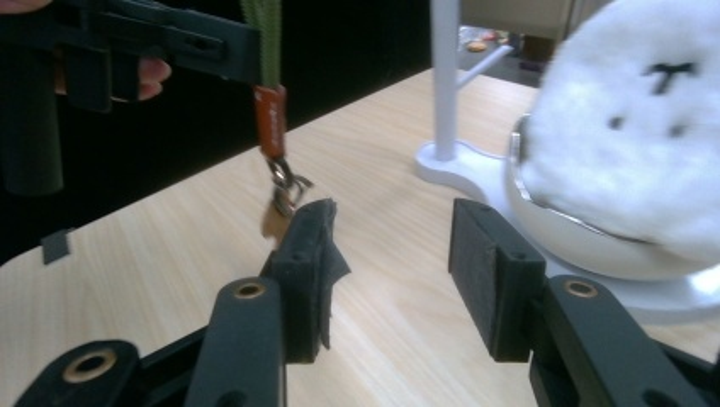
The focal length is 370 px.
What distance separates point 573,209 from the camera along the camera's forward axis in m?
0.19

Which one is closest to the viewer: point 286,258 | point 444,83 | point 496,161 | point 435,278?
point 286,258

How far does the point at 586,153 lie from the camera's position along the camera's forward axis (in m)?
0.19

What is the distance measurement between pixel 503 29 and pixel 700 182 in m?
1.72

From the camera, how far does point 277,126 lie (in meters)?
0.18

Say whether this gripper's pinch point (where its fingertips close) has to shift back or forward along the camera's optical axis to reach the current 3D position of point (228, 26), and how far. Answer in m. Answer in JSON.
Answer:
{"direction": "forward", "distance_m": 0.046}

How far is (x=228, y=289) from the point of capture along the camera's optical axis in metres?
0.07

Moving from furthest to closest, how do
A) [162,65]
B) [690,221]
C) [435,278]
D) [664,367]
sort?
[435,278] → [162,65] → [690,221] → [664,367]

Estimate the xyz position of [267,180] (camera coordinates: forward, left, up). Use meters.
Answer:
(0.378, 0.093, 0.025)

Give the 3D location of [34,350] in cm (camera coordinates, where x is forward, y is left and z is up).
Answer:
(25.6, 22.7, -10.2)

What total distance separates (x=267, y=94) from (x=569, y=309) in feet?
0.49

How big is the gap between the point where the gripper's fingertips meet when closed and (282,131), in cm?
9.4

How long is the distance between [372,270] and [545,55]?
214.1 centimetres

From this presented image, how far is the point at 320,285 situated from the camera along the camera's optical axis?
8.0 centimetres

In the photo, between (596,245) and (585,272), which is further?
(585,272)

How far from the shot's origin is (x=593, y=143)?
192mm

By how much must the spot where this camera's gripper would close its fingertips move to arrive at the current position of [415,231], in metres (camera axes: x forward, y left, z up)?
(0.186, -0.037, -0.013)

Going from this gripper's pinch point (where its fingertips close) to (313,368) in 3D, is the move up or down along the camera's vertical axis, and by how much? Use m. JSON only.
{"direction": "down", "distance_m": 0.091}

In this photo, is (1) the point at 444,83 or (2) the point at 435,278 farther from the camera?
(1) the point at 444,83

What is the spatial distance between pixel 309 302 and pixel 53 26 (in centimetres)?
14.1

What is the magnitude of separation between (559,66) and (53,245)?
1.441 feet

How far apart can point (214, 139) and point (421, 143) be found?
1.015ft

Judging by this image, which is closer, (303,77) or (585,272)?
(585,272)

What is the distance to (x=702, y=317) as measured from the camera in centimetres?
21.2

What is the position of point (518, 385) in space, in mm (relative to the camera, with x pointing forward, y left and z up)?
(200, -88, -99)

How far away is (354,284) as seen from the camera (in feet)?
0.87

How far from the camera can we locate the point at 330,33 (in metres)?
0.52
